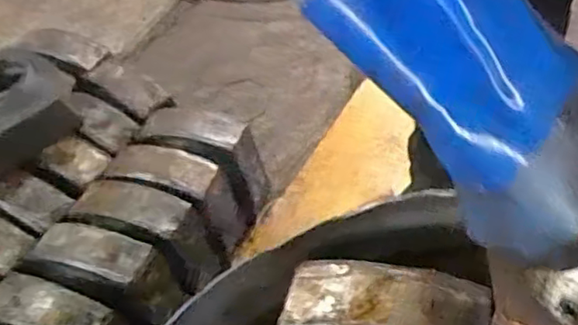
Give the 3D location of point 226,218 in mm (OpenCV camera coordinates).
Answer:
(-89, 88, 990)

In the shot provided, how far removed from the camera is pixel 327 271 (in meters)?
0.483

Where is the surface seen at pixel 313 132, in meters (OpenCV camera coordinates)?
(0.051, -0.056, 1.202)

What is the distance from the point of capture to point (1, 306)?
0.828m

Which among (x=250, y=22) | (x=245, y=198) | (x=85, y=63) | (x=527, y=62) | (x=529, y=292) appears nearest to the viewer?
(x=527, y=62)

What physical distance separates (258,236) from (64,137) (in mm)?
320

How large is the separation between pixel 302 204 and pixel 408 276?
24.56 inches

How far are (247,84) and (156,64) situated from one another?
0.207 meters

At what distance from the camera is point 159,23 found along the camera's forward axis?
1515mm

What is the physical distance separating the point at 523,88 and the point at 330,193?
0.852 m

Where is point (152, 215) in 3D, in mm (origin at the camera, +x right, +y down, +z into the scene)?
(-180, 75, 905)

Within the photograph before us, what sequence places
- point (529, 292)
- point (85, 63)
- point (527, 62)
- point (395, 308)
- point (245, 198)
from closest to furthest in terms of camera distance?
point (527, 62) < point (529, 292) < point (395, 308) < point (245, 198) < point (85, 63)

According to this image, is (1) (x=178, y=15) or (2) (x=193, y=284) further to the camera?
(1) (x=178, y=15)

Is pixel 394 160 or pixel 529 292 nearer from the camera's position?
pixel 529 292

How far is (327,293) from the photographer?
1.541 ft

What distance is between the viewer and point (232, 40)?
143.5 cm

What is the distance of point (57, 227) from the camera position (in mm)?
921

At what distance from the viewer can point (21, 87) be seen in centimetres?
101.0

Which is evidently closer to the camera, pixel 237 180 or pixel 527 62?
pixel 527 62

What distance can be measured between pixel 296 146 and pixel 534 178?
0.953 m

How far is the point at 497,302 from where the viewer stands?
0.384 metres

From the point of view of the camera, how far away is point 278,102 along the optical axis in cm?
128.8

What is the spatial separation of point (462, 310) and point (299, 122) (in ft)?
2.654
